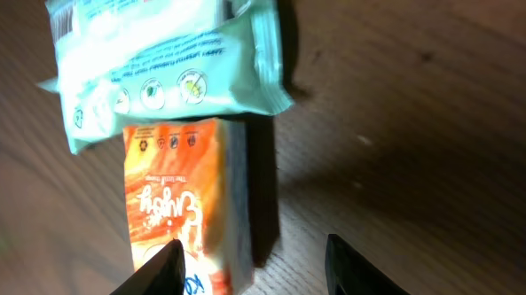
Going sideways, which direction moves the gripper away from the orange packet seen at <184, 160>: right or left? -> Right
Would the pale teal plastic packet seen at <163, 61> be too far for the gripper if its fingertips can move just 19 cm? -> No
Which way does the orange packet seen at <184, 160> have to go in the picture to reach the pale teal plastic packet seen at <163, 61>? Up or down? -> Up
